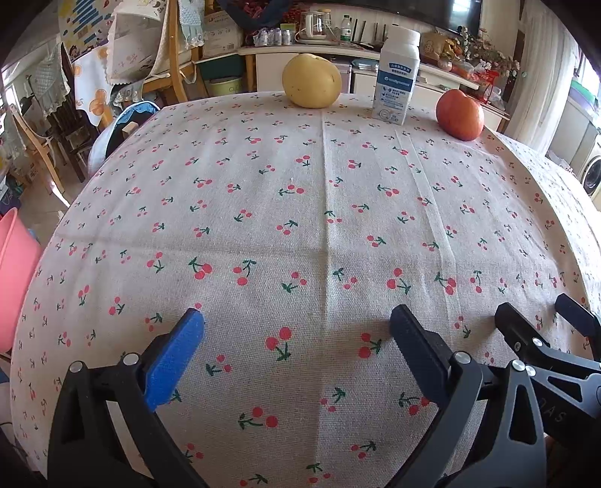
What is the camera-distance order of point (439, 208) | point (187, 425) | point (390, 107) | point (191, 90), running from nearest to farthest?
point (187, 425) < point (439, 208) < point (390, 107) < point (191, 90)

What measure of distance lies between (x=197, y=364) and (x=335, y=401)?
71 mm

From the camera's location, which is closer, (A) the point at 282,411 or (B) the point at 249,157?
(A) the point at 282,411

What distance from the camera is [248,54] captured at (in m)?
0.953

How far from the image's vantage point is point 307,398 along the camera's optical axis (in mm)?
91

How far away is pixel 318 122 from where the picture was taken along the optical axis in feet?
0.800

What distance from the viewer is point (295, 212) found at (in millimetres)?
159

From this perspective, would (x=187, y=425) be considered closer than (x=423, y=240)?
Yes

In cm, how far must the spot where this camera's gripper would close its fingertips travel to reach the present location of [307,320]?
1.7

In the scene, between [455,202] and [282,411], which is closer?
[282,411]

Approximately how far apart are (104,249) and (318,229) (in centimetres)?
17.4

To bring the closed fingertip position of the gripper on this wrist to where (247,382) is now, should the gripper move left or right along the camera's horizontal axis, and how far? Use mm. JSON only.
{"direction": "left", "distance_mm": 24}

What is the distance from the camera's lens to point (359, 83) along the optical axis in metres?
1.027

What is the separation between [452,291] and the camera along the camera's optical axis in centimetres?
12.1

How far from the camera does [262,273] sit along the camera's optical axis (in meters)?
0.132

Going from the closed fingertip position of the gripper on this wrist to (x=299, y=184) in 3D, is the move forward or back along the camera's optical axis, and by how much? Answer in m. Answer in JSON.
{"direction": "forward", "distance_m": 0.046}

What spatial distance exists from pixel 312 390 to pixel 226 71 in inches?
61.88

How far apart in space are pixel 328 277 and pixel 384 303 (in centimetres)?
3.6

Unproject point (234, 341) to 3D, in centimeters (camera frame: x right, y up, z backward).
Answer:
(-3.2, -4.9, -10.8)

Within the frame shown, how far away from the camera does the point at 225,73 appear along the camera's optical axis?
3.569 feet

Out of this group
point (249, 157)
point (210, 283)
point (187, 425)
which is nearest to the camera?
point (187, 425)

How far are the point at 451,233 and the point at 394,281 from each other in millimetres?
71

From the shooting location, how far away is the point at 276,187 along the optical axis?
17.4 cm

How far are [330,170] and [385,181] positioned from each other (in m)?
0.048

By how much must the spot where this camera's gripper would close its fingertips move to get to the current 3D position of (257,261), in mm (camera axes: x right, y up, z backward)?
(-23, 25, -6)

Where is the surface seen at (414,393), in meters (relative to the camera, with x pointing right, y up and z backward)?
(0.060, -0.076, -0.089)

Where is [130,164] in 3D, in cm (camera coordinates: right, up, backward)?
(-20.4, 9.9, -21.4)
